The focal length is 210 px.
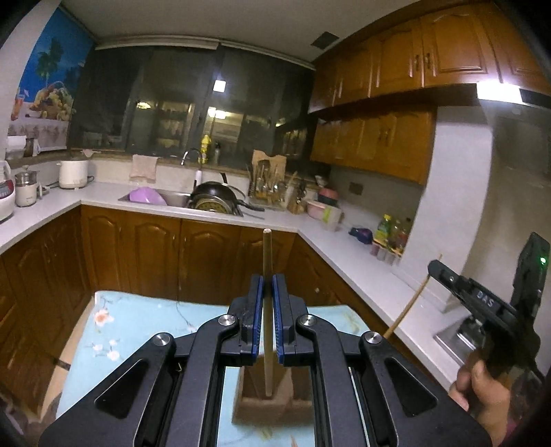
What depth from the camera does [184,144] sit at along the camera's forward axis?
1.625 metres

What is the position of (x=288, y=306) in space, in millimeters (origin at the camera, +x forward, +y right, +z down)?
(87, 10, 35)

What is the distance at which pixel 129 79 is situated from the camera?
1.290 m

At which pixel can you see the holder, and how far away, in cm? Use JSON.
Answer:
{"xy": [265, 402], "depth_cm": 21.7}

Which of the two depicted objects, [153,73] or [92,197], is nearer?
[92,197]

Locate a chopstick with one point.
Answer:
(267, 309)

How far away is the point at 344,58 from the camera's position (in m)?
1.137

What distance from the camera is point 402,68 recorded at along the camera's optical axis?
666 mm

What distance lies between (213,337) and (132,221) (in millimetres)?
1257

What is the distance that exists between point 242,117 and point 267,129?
24.5cm

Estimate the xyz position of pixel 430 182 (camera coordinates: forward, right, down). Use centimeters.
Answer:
(73.6, 75.6, -19.7)

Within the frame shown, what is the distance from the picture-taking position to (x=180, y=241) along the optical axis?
118.3cm

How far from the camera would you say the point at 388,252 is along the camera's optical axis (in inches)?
39.29

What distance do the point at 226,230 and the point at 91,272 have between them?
1.034 metres

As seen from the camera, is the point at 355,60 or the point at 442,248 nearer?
the point at 442,248

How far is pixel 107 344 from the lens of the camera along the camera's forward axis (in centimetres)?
31.0

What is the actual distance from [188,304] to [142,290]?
0.954m

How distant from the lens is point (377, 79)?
853 mm

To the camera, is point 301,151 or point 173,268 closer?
point 173,268
